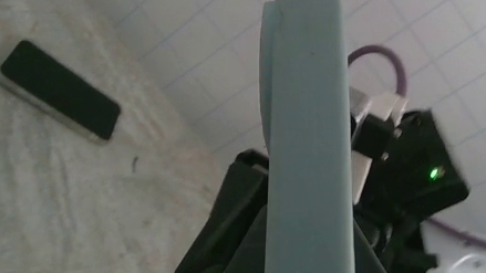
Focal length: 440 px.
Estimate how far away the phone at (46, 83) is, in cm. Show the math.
Actual size ≈ 14.4 cm
Edges: (7, 56), (113, 130)
Apparent size = sqrt((113 - 7)^2 + (130 - 56)^2) = 129 px
Distance from the camera = focal length * actual size / apparent size = 440 * 14.4 / 129 = 49.1 cm
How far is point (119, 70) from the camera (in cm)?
63.4
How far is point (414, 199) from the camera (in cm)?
30.5
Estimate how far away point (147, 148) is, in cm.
59.4
